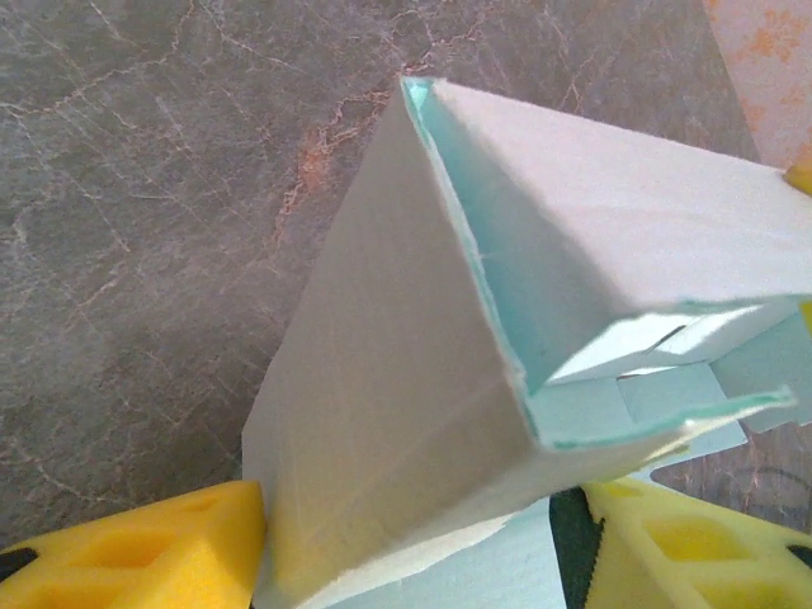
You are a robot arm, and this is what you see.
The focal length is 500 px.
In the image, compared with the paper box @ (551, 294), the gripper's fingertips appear lower.
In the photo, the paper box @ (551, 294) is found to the right of the gripper.
